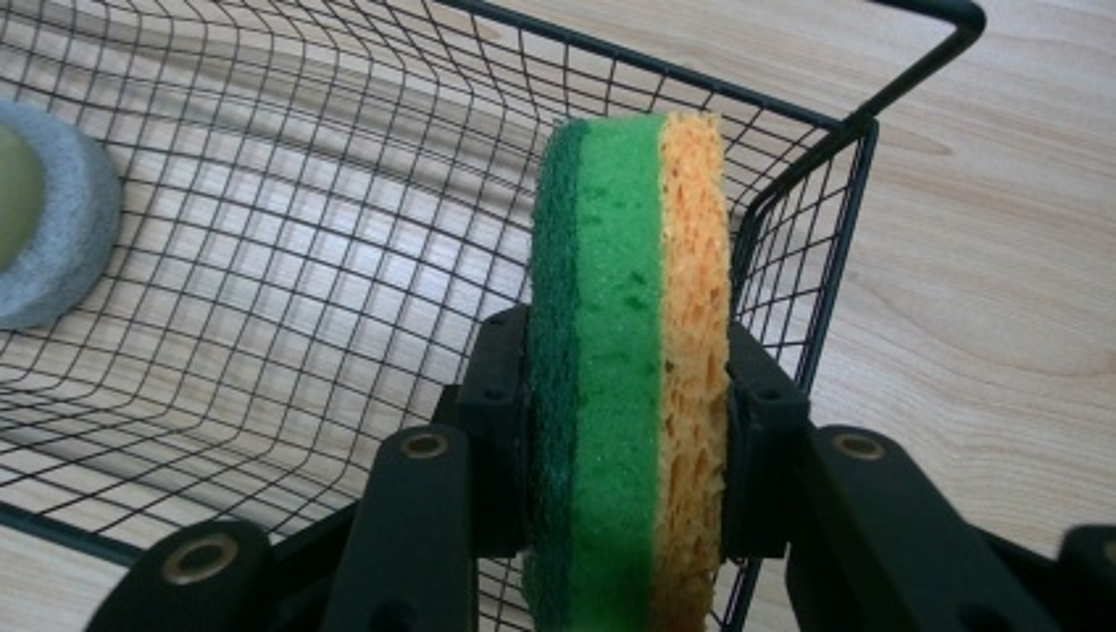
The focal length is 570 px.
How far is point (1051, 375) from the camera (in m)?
0.20
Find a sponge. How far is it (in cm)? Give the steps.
Pixel: (59, 254)
Edges: (60, 122), (60, 314)
Size in pixels = 314 - 122 = 192 px
Real size ≈ 6.6 cm
Depth = focal length × real size / size in pixels = 570 × 6.6 / 192 = 19.6 cm
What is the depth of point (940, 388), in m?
0.20
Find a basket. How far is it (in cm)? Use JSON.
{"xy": [322, 130], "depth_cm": 21.6}
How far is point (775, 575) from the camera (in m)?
0.19
